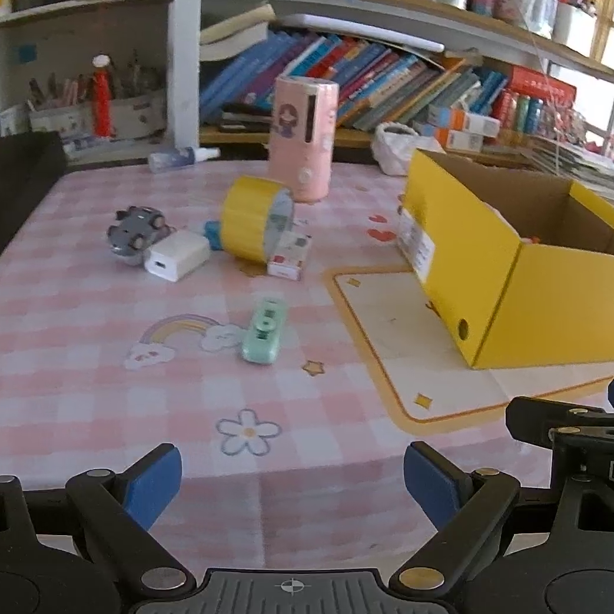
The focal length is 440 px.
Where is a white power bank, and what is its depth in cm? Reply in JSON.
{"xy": [182, 252], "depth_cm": 39.1}
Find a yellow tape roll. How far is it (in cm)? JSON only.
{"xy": [258, 207], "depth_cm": 36.9}
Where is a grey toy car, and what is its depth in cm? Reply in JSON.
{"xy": [140, 225], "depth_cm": 38.9}
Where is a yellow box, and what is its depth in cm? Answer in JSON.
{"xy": [585, 295], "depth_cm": 29.6}
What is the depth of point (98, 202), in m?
0.54
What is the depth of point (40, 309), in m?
0.35
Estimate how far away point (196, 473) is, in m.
0.25
